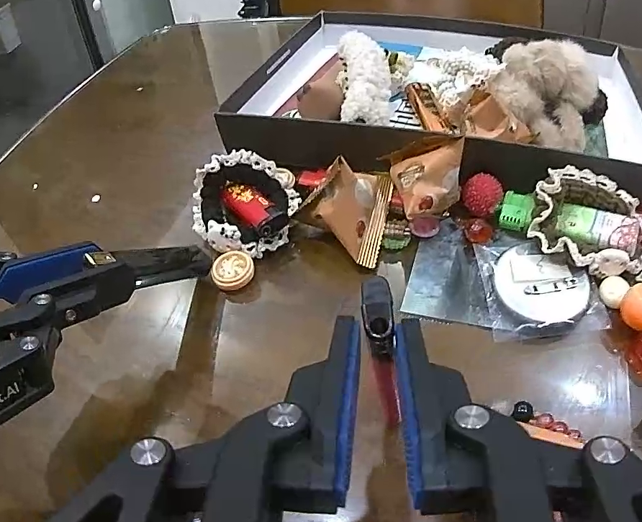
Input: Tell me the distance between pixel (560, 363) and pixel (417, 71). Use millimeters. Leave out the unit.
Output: 283
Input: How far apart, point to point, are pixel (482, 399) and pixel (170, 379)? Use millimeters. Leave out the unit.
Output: 151
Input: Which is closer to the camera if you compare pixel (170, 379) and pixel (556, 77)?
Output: pixel (170, 379)
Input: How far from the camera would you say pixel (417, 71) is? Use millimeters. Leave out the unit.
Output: 362
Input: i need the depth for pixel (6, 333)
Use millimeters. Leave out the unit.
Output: 125
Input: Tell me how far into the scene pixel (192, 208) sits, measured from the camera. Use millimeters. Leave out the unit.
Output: 296
